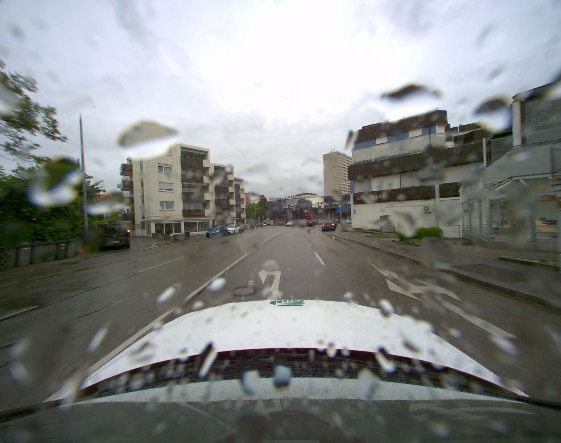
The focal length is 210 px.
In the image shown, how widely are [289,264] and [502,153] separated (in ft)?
41.2

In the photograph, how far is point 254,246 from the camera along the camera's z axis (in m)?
12.8

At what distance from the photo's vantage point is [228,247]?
13.4 metres

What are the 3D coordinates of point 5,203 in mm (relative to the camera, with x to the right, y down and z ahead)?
(-12481, -731, 9400)

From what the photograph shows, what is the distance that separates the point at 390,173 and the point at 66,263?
30946 mm

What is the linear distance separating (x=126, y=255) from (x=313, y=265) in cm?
1135

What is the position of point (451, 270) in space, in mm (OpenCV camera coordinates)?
(4628, 1371, 5801)

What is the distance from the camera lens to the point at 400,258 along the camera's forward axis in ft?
27.0

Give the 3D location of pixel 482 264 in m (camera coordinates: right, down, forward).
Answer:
(5.73, 1.26, 6.06)

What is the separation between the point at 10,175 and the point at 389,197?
3196 cm

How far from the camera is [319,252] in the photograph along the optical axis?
32.9ft

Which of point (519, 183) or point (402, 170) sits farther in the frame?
point (402, 170)

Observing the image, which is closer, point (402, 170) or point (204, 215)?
point (402, 170)

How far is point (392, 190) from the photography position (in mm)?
27216

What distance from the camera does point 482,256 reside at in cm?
723

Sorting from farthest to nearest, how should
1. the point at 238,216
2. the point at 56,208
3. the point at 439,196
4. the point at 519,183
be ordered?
the point at 238,216
the point at 439,196
the point at 56,208
the point at 519,183

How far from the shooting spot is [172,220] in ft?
104

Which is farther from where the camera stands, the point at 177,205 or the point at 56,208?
the point at 177,205

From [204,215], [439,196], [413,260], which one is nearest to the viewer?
[413,260]

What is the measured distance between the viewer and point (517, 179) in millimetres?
9669

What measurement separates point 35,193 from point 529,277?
18644 mm

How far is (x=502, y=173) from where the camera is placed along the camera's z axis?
10.9 m

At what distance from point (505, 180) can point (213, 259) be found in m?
15.0
